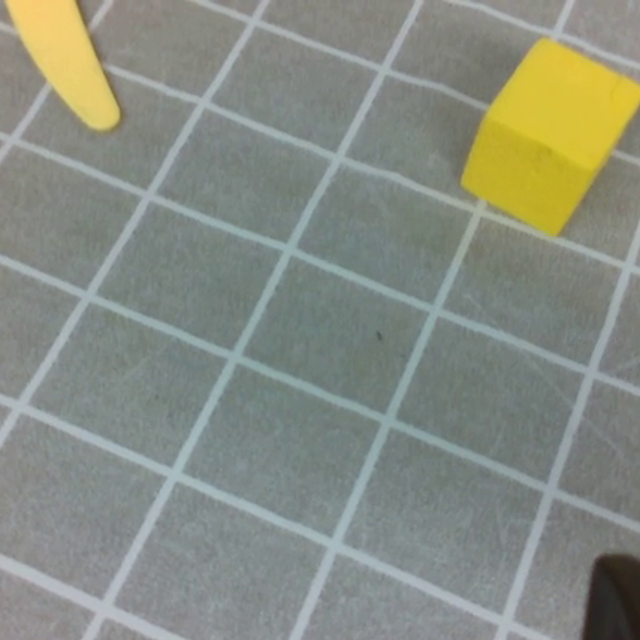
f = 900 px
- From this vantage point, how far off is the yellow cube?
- roughly 25.8 cm
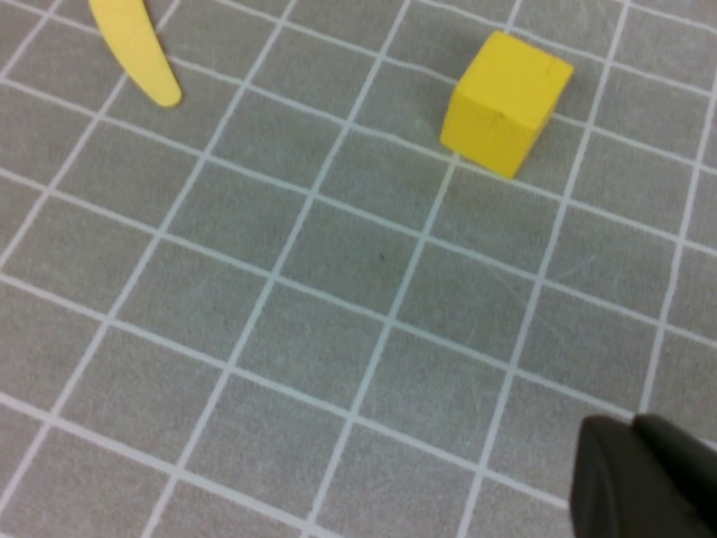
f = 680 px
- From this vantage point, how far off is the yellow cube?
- roughly 25.8 cm
